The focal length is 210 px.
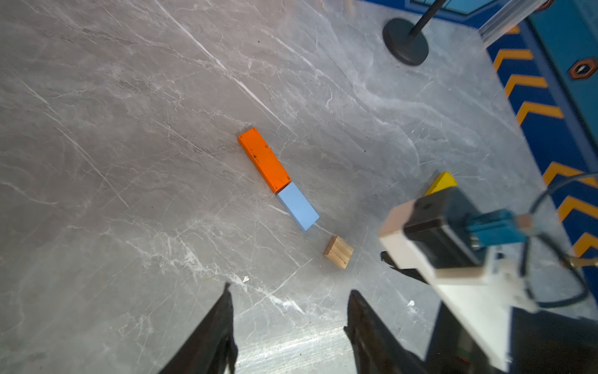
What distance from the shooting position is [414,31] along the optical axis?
0.458 m

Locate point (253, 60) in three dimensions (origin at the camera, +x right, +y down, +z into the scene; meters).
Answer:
(-0.065, -0.192, 0.348)

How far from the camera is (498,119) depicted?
51.3 cm

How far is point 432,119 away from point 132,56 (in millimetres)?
538

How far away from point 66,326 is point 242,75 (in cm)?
34.7

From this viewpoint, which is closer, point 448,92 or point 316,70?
point 316,70

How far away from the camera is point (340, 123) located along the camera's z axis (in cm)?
36.5

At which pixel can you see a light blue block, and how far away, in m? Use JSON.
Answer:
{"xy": [297, 205], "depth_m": 0.285}

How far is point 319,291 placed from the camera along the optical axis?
277mm

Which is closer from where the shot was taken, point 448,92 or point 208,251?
point 208,251

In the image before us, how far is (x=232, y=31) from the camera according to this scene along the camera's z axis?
35.2cm

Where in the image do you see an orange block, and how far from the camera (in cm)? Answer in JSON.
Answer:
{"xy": [264, 160], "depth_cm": 29.0}

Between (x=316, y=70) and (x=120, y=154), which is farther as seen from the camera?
(x=316, y=70)

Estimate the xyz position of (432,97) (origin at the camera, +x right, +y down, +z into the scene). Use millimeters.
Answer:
(308, -179, 461)

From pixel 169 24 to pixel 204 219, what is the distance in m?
0.288

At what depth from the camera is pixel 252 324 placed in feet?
0.806

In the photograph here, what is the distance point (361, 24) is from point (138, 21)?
0.419 m

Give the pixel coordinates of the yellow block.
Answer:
[441,182]

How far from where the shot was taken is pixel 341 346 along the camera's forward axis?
267 millimetres

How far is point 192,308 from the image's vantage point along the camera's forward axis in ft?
0.765
